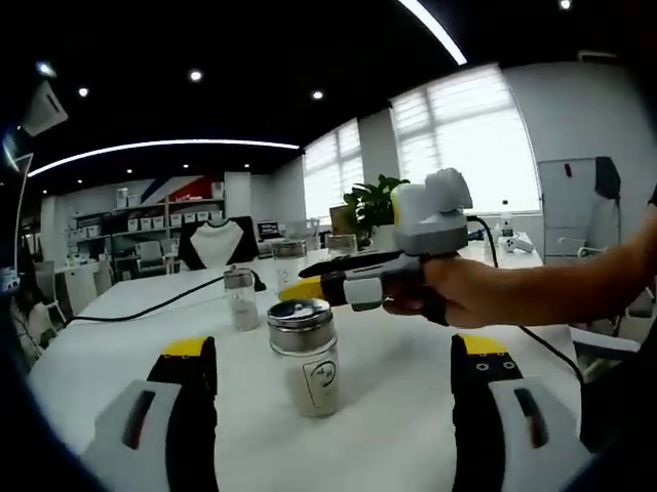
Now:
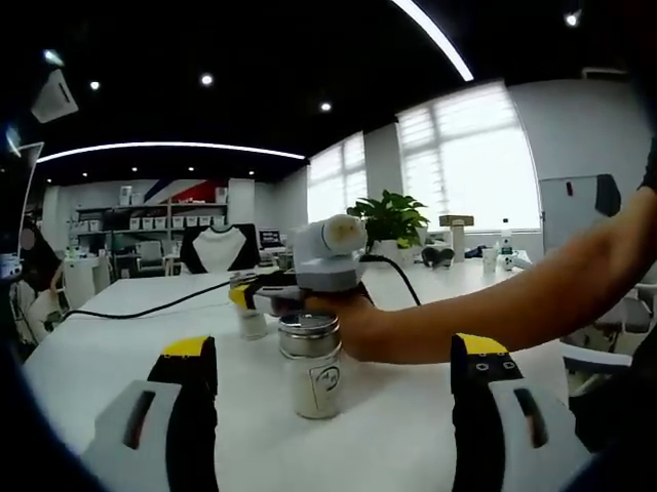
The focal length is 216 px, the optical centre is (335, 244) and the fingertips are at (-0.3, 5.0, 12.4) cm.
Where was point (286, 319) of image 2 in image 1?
[276, 311]
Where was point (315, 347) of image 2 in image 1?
[308, 341]
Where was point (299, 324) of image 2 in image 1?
[289, 316]
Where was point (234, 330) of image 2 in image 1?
[232, 324]
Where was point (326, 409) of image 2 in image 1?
[324, 406]
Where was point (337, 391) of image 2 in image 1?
[334, 386]
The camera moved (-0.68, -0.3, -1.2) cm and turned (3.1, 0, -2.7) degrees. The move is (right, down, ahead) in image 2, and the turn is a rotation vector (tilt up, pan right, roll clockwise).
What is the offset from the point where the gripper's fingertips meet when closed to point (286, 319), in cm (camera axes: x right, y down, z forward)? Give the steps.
Same point in image 1: (276, 311)
Lens distortion: too large to triangulate
Depth ≈ 14.3 cm
Right of the camera ≈ -3.4 cm
Down from the camera ≈ 5.3 cm
From the fingertips = (right, down, depth) - fingertips = (-3.4, 5.3, 14.3) - (-0.3, 5.0, 12.4) = (-3.1, 0.3, 1.9) cm
Between the fingers? no
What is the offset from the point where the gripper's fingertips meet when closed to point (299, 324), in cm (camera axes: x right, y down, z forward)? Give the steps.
Same point in image 1: (289, 316)
Lens distortion: small
Corrected for the turn = (289, 316) rotated by (-3.1, 0, 2.7) degrees = (284, 327)
Shift in x = 284 - 299 = -15 px
Pixels from centre = 284 - 335 = -51 px
Depth = (focal length · move right - pixels from centre · move ahead) / shift = (216 · (-0.68) - (-51) · (-1.2)) / (-15) = (-146.88 - 61.2) / (-15) = -208.08 / (-15) = 13.9 cm
Right of the camera ≈ -2.5 cm
Down from the camera ≈ 5.4 cm
From the fingertips = (right, down, depth) - fingertips = (-2.5, 5.4, 13.9) - (-0.3, 5.0, 12.4) = (-2.2, 0.4, 1.5) cm
Between the fingers? maybe
